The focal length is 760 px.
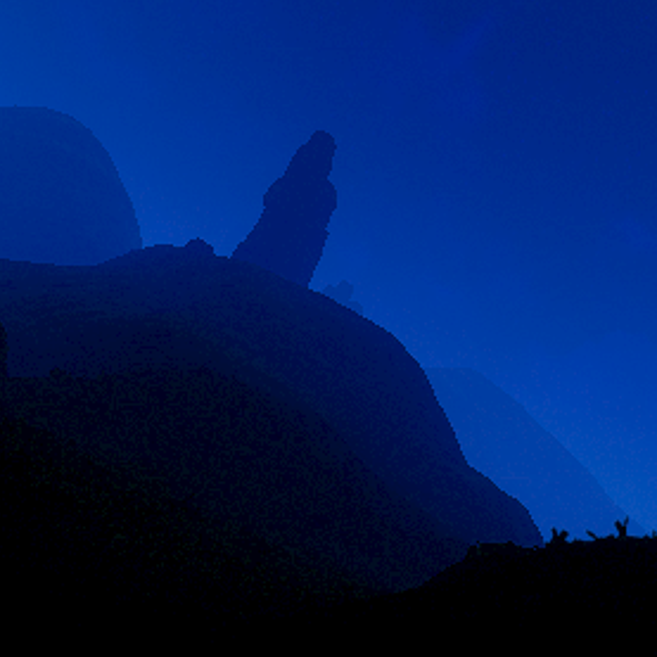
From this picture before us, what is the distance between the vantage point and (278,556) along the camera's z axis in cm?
2134

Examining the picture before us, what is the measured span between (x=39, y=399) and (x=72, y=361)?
736 inches

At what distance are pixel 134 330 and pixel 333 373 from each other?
78.7ft

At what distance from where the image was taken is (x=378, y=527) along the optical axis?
131 ft

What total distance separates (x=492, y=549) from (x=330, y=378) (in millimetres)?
54965

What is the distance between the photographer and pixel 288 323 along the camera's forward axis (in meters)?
74.7

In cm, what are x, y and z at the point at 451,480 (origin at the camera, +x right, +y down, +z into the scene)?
(1095, 1351, 6771)

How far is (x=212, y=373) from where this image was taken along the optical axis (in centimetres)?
4326

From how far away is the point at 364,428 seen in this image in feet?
212

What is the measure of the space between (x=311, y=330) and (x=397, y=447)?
17.0 meters

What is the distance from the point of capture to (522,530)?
6917 cm

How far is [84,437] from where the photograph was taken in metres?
28.9

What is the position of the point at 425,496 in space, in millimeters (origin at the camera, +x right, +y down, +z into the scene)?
(7943, 13795, 62252)

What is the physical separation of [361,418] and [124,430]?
3525 centimetres

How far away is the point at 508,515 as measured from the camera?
67571 millimetres

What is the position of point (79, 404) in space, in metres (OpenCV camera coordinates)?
(-10.83, 3.30, 32.70)

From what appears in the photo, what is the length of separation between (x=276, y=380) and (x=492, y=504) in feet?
76.4

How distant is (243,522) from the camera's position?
2711 cm
